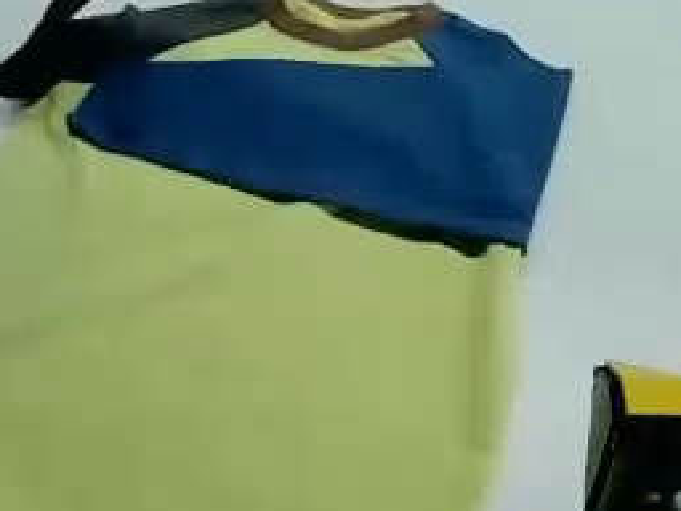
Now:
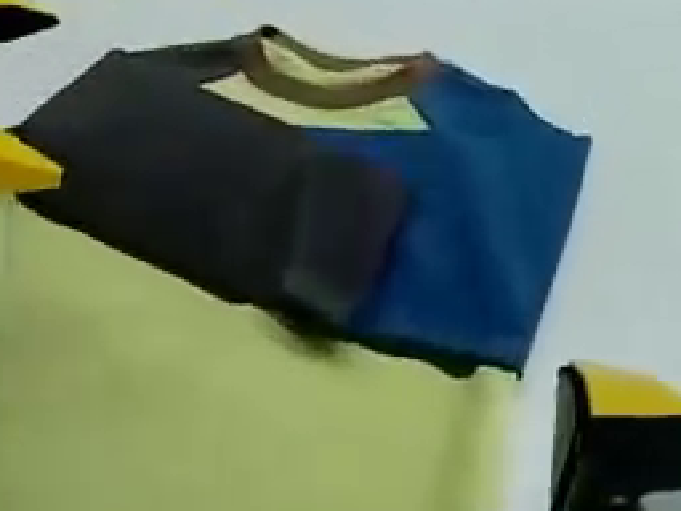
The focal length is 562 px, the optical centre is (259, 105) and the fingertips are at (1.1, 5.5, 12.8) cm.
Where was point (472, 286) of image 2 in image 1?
[479, 186]
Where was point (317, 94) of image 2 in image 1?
[335, 37]
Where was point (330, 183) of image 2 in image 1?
[350, 110]
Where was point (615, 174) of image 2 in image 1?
[601, 105]
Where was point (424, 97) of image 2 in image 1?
[428, 39]
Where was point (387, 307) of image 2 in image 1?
[407, 204]
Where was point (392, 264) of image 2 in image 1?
[408, 172]
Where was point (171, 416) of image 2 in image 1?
[226, 300]
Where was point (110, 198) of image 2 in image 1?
[155, 126]
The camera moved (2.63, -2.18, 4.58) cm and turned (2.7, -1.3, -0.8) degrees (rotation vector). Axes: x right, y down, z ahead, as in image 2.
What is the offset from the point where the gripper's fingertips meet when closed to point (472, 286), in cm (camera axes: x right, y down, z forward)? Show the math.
In image 1: (479, 186)
Lens distortion: too large to triangulate
Depth by eye ≈ 21.9 cm
Right of the camera ≈ 9.1 cm
Down from the camera ≈ 7.7 cm
Offset = (right, down, depth) - fingertips = (9.1, 7.7, 21.9) - (1.1, 5.5, 12.8) = (8.0, 2.2, 9.1) cm
Between the fingers? no
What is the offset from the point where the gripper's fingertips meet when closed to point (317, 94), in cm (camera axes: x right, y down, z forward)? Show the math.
In image 1: (335, 37)
Lens distortion: small
Corrected for the turn = (335, 37) rotated by (-2.7, 1.3, 0.8) degrees = (348, 65)
Parallax in x = 348 - 317 = 31 px
Pixels from centre = 348 - 259 = 89 px
Depth = (focal length · move right - pixels from centre · move ahead) / parallax = (562 · 2.63 - 89 · 4.58) / 31 = (1478.06 - 407.62) / 31 = 1070.44 / 31 = 34.5 cm
Right of the camera = (x - centre x) · depth / focal length = (317 - 259) · 34.5 / 562 = 3.6 cm
Down from the camera = (y - centre y) · depth / focal length = (94 - 105) · 34.5 / 562 = -0.7 cm
Offset = (right, down, depth) - fingertips = (3.6, -0.7, 34.5) - (1.1, 5.5, 12.8) = (2.5, -6.2, 21.7) cm
Between the fingers? no
